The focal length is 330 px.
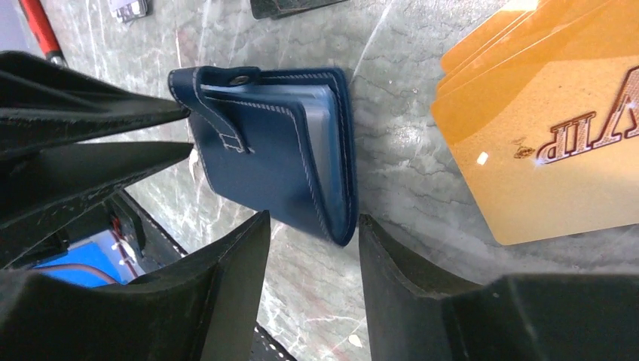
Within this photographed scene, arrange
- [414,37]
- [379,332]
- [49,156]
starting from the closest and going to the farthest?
1. [379,332]
2. [414,37]
3. [49,156]

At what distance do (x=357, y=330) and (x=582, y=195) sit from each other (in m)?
0.139

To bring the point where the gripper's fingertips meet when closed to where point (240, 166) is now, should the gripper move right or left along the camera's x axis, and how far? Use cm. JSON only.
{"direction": "left", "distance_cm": 3.7}

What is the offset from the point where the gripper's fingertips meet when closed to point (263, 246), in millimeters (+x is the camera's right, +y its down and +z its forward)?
(-19, 8, -19)

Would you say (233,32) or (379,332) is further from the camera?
(233,32)

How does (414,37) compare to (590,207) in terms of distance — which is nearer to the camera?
(590,207)

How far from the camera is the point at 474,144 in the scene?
10.5 centimetres

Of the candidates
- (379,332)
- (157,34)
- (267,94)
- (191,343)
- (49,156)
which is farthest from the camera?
(157,34)

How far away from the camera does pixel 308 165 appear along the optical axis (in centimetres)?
12.6

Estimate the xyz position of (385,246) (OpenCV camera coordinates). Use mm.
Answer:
(18, 21, 100)

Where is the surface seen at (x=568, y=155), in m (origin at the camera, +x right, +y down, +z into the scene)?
(0.067, -0.006, 0.089)

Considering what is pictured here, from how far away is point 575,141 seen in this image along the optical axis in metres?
0.087

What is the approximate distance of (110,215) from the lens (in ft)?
1.487

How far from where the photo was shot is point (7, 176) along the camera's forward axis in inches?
5.73

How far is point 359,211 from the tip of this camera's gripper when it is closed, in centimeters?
2.3

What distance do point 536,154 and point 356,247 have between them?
0.094 m

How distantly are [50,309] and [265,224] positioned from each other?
101 millimetres

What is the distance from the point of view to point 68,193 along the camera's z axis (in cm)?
14.1

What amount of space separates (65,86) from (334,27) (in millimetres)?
135

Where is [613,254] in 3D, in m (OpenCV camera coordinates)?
(0.083, 0.022, 0.094)

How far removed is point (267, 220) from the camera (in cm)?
14.0

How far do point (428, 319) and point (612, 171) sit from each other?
0.072m

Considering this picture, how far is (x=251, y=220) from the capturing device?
130 millimetres

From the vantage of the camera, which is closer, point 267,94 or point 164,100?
point 267,94

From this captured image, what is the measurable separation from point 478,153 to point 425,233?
0.043 metres

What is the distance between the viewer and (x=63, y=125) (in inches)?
5.16

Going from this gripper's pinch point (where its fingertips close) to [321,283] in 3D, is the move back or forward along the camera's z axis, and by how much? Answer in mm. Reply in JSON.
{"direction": "forward", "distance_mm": 47}
